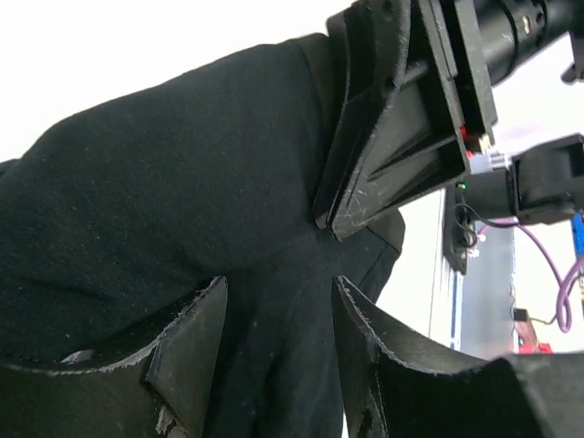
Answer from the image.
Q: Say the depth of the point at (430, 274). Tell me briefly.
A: Close to 0.371 m.
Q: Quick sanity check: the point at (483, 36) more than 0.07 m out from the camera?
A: yes
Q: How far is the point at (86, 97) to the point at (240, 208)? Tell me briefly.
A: 0.064 m or so.
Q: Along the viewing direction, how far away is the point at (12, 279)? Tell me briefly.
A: 0.082 m.
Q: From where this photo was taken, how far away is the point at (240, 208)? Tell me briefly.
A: Depth: 0.139 m.
